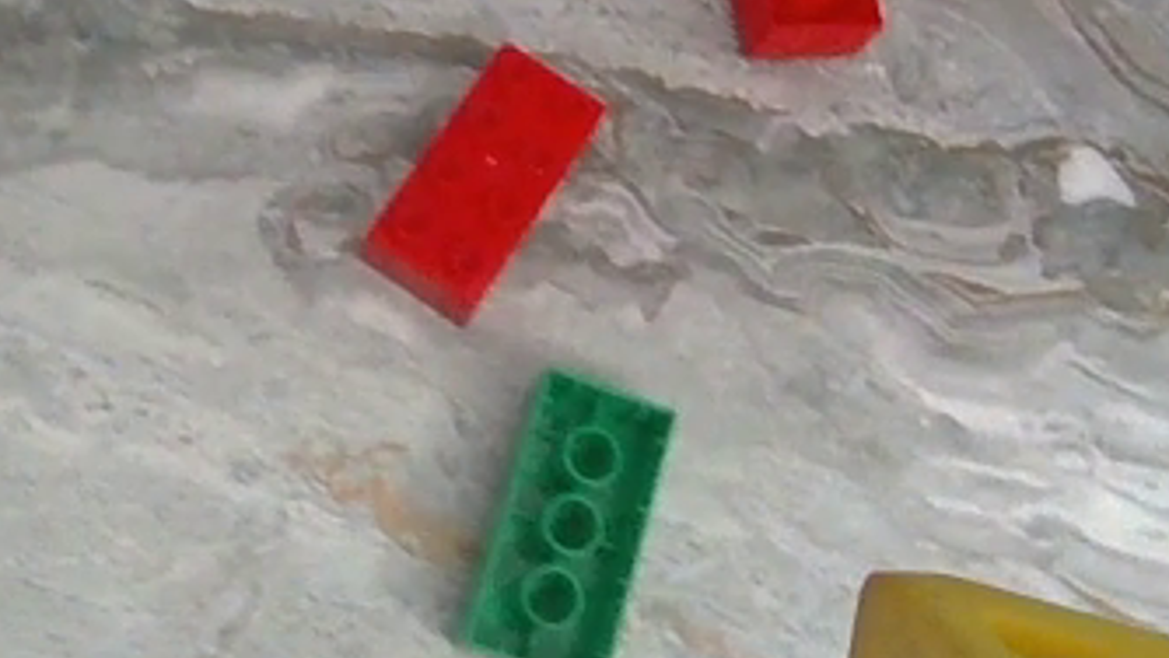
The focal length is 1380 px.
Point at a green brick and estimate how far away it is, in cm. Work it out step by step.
Location: (572, 523)
Edge pixels: (497, 506), (638, 549)
Apparent size = √((638 − 497)² + (549 − 506)²) = 147 px
True size ≈ 3.2 cm
Distance = focal length × true size / apparent size = 1380 × 3.2 / 147 = 30.0 cm
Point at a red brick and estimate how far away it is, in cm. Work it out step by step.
Location: (484, 180)
Edge pixels: (409, 288), (558, 72)
Apparent size = √((558 − 409)² + (288 − 72)²) = 262 px
True size ≈ 6.6 cm
Distance = focal length × true size / apparent size = 1380 × 6.6 / 262 = 34.8 cm
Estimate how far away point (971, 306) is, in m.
0.356
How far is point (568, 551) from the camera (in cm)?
29.9
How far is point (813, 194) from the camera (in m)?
0.362
